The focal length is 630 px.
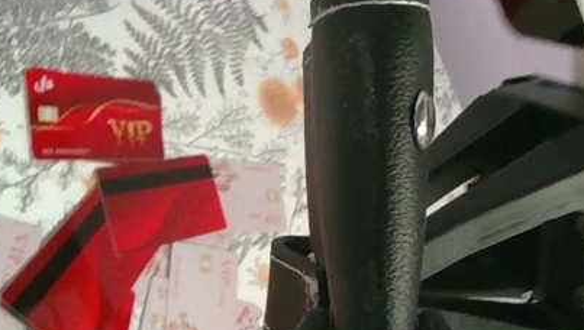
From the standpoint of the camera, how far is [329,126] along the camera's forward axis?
7.1cm

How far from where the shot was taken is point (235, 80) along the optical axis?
487mm

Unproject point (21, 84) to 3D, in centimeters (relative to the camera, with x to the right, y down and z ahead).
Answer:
(-15.2, -4.6, 37.0)

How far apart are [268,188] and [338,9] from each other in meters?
0.42

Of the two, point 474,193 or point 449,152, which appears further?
point 449,152

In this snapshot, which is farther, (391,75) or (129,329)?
(129,329)

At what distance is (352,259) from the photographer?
0.07 m

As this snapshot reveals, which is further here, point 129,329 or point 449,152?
point 129,329

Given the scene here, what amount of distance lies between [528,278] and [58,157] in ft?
0.92

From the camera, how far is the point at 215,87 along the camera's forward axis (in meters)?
0.47

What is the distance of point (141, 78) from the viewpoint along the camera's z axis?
428 millimetres

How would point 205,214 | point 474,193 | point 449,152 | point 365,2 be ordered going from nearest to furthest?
point 365,2 < point 474,193 < point 449,152 < point 205,214

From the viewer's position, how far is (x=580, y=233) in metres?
0.15

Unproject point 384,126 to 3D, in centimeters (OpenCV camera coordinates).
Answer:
(1.0, -0.4, 6.7)

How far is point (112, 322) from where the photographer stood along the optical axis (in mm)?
373

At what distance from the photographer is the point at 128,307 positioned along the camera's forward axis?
0.38 meters

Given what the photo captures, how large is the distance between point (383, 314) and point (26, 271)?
1.025 ft

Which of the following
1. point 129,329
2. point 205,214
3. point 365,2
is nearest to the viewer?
point 365,2

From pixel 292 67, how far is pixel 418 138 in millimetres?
475

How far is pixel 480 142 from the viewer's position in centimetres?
17.9

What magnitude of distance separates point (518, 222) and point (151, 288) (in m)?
0.29

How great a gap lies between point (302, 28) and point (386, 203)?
0.51m

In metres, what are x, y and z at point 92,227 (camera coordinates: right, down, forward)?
(-0.113, 0.035, 0.377)
